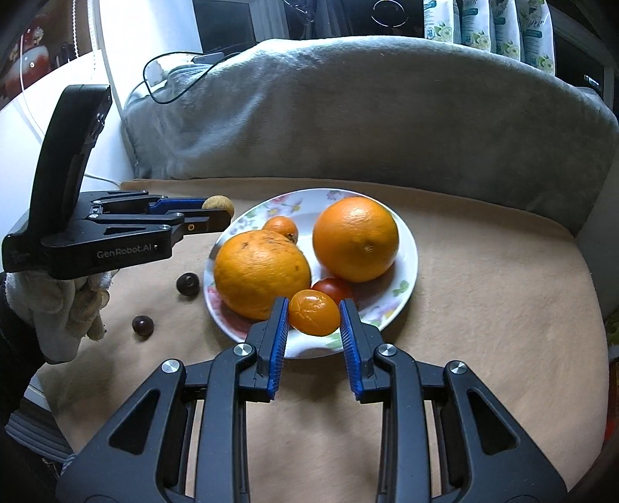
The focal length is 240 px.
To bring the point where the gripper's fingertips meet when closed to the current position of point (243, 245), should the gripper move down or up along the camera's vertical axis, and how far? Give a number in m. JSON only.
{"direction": "up", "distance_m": 0.036}

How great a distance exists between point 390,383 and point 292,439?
3.99 inches

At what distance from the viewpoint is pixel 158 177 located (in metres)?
0.411

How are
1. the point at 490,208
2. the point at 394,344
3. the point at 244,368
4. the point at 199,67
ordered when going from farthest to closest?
the point at 199,67
the point at 490,208
the point at 394,344
the point at 244,368

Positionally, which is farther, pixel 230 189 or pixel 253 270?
pixel 230 189

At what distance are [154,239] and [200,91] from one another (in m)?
0.263

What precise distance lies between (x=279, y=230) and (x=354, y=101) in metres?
0.149

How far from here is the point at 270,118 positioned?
24.1cm

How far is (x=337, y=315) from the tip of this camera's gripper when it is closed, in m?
0.019

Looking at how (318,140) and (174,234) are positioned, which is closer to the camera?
(174,234)

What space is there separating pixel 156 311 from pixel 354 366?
0.221m

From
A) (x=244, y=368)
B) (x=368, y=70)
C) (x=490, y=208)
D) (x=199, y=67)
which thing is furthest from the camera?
(x=199, y=67)

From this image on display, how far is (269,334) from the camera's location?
0.286 feet

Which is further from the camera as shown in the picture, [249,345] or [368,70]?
[368,70]

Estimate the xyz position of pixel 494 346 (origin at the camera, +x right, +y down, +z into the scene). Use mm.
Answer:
(140, 78, 129)

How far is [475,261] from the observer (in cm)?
18.7

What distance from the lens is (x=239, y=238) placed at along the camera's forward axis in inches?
6.43

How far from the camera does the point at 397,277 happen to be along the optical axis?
16.9 centimetres

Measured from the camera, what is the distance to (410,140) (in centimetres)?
21.6

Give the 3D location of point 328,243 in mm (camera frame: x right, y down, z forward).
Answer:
(12, 0, 161)

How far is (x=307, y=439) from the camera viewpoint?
4.47 inches

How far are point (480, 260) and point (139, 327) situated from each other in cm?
33.2

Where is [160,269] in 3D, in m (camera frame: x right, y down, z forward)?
(-0.184, 0.030, 0.249)

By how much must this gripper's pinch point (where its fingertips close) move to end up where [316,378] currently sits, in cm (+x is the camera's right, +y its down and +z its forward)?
(0.3, 5.5, 1.6)

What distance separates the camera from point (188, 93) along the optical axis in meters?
0.258

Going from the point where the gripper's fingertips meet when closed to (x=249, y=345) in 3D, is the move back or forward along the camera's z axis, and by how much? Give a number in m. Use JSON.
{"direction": "back", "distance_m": 0.051}

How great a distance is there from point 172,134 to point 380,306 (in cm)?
38.8
